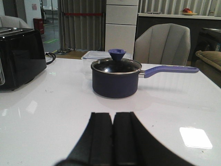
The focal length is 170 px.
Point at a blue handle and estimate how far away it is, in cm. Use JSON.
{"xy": [169, 69], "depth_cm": 54.5}
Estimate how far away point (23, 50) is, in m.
0.579
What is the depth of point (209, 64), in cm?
149.2
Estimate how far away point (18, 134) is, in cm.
38.1
